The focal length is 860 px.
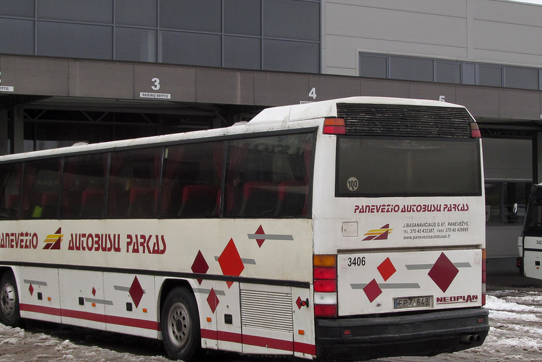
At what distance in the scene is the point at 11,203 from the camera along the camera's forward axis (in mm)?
14480

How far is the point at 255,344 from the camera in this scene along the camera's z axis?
30.8ft

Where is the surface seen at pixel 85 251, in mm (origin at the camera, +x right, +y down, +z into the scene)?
(-2737, 1037, 12524)

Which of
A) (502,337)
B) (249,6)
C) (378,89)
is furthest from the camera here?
(249,6)

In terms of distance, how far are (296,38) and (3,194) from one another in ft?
51.2

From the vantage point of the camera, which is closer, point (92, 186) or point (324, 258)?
point (324, 258)

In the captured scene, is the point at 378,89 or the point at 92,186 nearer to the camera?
the point at 92,186

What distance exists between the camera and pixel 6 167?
14761 millimetres

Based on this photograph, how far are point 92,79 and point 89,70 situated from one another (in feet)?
0.72

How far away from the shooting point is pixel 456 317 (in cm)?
925

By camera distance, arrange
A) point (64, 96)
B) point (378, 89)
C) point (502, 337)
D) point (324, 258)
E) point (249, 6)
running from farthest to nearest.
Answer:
point (249, 6) → point (378, 89) → point (64, 96) → point (502, 337) → point (324, 258)

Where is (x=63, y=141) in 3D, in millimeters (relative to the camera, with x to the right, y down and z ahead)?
(-6311, -1185, 25748)

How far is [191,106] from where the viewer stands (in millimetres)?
22227

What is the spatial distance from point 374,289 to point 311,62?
67.6ft

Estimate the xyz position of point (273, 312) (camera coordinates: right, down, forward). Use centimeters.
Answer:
(3, 139, 916)

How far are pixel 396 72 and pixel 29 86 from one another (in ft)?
50.8

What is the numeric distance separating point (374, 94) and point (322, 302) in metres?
14.9

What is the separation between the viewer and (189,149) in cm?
1075

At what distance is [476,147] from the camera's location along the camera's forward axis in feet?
32.1

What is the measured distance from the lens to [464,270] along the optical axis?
943 cm

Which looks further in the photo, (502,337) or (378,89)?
(378,89)

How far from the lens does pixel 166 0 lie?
2634 centimetres

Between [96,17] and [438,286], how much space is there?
18.7 metres
